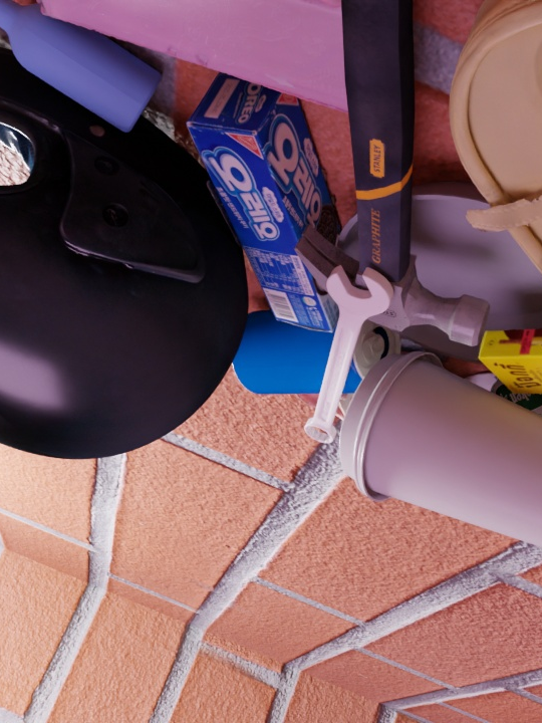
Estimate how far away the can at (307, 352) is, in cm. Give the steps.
Endpoints: (244, 330), (399, 351)
Real size ≈ 14.0 cm
Size in pixels = √((399 - 244)² + (351 - 330)²) = 156 px
Focal length ≈ 920 px
Distance = focal length · real size / size in pixels = 920 · 14.0 / 156 = 82.6 cm
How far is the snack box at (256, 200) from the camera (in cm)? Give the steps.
Endpoints: (225, 74), (331, 331)
Real size ≈ 20.8 cm
Size in pixels = √((331 - 225)² + (331 - 74)²) = 278 px
Distance = focal length · real size / size in pixels = 920 · 20.8 / 278 = 68.8 cm
